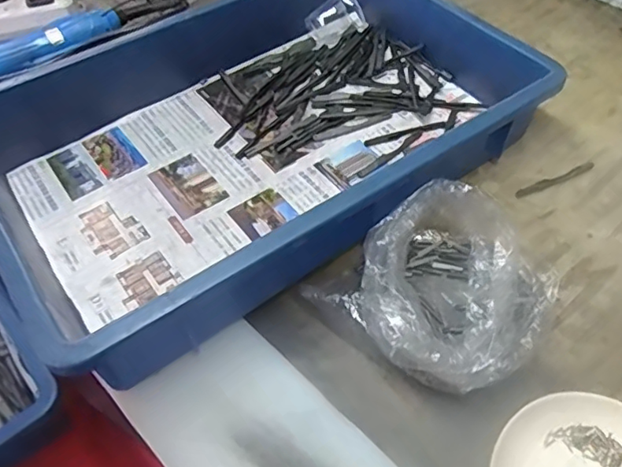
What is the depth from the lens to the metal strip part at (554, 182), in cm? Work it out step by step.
Edges: (515, 195), (594, 165)
Physical size across the view ≈ 7.4 cm
Apparent size = √((594 - 515)² + (195 - 165)²) = 85 px
Focal length ≈ 550 px
Depth = focal length × physical size / apparent size = 550 × 7.4 / 85 = 47.9 cm
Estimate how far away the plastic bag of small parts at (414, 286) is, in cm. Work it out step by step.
Edges: (381, 354), (514, 230)
Physical size across the view ≈ 12.5 cm
Apparent size = √((514 - 381)² + (354 - 230)²) = 182 px
Depth = focal length × physical size / apparent size = 550 × 12.5 / 182 = 37.8 cm
